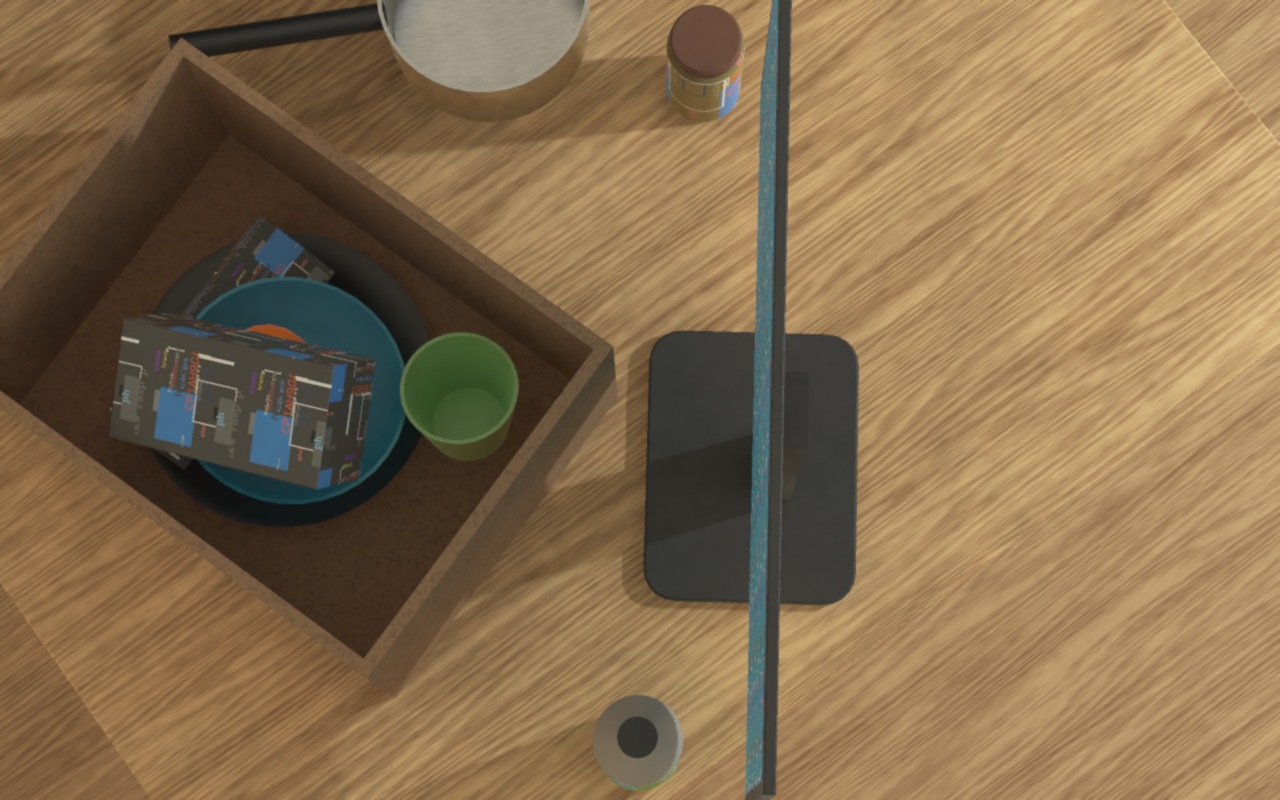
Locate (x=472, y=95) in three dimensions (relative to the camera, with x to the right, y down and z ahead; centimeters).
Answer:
(-13.3, -24.3, 214.5)

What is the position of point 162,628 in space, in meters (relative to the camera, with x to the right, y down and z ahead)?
(-0.382, 0.183, 2.156)

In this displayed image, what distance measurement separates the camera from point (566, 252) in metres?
2.208

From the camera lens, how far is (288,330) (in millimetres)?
2047

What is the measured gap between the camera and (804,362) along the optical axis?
2180 mm

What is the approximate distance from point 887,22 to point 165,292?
63.5 centimetres

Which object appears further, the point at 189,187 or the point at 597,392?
the point at 189,187

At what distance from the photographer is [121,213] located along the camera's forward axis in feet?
6.925

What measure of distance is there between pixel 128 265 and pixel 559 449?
1.345ft

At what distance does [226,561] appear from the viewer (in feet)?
6.378

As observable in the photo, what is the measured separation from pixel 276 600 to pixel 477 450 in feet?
0.736

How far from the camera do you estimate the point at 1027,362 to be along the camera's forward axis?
7.184 ft

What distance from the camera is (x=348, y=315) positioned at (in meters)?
2.100

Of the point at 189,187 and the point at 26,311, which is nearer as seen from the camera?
the point at 26,311

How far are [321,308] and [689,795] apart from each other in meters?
0.906

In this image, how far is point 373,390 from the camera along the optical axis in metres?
2.100

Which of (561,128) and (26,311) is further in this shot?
(561,128)
